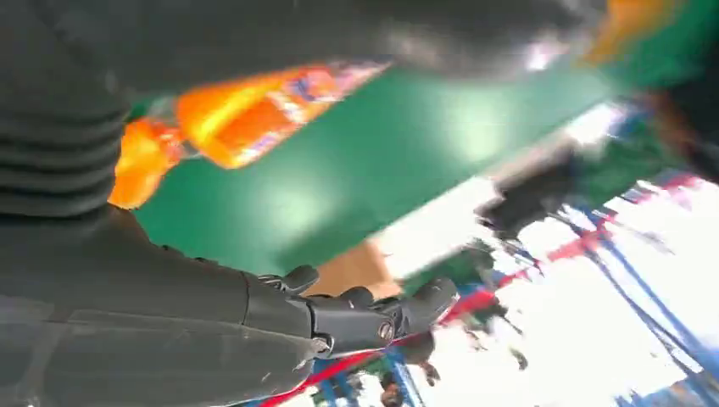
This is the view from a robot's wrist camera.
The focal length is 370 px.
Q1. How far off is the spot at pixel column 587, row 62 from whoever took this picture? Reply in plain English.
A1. 629 mm, roughly.

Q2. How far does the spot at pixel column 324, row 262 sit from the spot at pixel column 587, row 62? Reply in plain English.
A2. roughly 654 mm

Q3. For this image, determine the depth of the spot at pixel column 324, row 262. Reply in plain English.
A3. Close to 864 mm.

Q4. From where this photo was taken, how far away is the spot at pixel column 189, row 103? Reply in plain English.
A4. I'd say 302 mm.

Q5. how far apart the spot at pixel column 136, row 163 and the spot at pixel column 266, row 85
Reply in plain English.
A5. They're about 139 mm apart.

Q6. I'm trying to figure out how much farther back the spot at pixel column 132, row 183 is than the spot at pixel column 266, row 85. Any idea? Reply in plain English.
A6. Looks like 45 mm.

